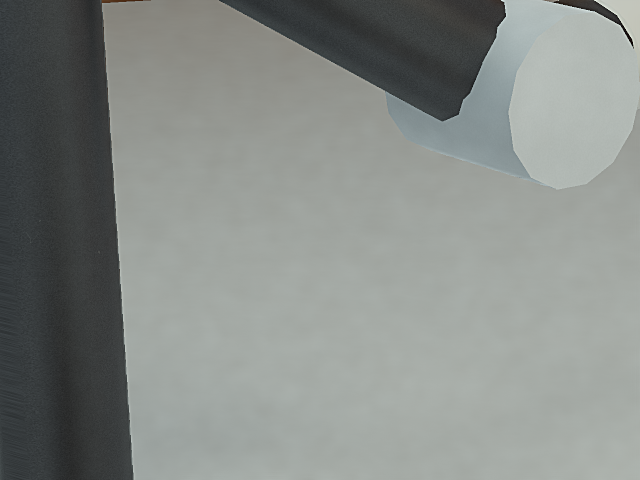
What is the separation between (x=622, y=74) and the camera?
1136 millimetres

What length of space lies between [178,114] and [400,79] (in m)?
1.667

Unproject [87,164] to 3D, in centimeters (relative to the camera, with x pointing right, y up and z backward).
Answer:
(-10.8, 3.5, -106.4)

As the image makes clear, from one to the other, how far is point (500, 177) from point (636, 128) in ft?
1.042

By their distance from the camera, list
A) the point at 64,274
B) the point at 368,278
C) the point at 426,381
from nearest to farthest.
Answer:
the point at 64,274 < the point at 426,381 < the point at 368,278

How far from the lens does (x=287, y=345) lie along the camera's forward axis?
192.1 centimetres

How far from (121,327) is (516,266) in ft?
3.597

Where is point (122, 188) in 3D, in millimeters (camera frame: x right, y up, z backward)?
(-207, 54, -2413)

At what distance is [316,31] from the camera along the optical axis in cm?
108.9

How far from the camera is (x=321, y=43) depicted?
43.17 inches

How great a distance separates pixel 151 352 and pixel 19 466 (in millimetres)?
788

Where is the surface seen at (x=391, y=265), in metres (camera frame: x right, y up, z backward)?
(0.067, -0.024, -2.160)

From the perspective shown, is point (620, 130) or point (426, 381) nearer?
point (620, 130)

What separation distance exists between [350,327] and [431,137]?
822 millimetres

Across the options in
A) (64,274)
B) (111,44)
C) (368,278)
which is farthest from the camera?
(111,44)

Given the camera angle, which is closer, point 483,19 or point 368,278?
point 483,19

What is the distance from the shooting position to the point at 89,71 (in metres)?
1.054

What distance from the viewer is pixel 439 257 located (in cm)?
219.0

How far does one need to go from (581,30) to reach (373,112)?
66.56 inches

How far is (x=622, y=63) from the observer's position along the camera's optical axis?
3.722 feet

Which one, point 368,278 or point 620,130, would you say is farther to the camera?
point 368,278

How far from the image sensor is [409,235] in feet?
7.425

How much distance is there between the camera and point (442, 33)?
1100 millimetres
